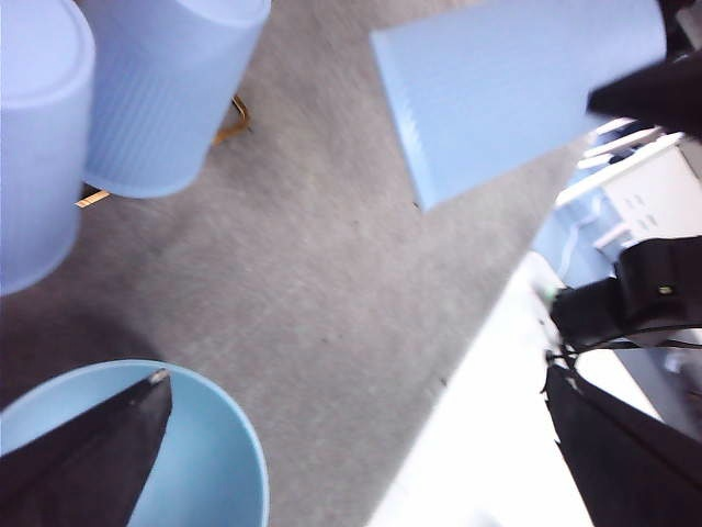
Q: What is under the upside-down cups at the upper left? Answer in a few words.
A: A grey surface
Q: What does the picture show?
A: A wrist or gripper camera view of several blue cups over a grey surface, with dark gripper fingers at the edges and a blurry background at right.
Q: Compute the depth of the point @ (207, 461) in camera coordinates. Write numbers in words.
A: Twenty-seven centimetres.
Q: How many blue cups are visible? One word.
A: Four
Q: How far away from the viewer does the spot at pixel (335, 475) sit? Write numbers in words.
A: Thirty-two centimetres.
